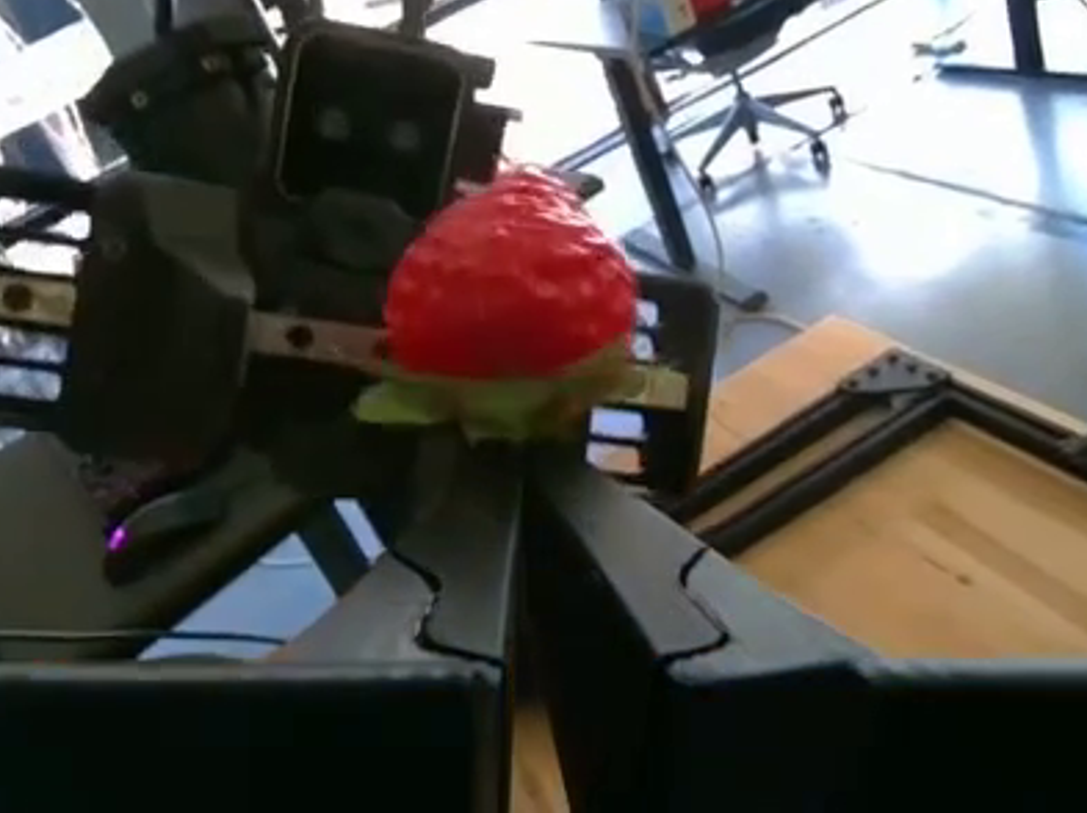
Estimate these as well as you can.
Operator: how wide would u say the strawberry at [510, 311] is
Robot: 2.9 centimetres
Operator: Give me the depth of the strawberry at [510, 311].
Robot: 10.0 centimetres
